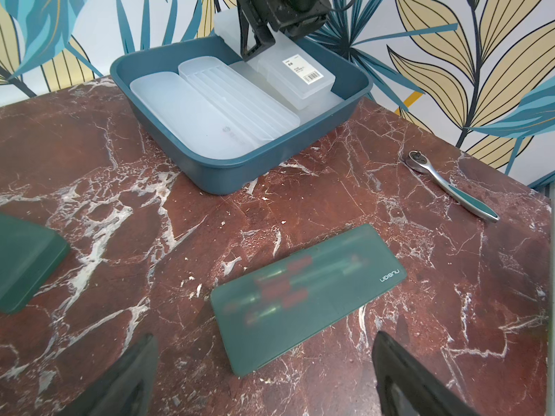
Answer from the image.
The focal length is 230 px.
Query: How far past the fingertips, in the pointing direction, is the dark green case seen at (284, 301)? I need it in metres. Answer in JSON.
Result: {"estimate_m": 0.095}
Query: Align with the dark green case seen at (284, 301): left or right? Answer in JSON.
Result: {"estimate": "right"}
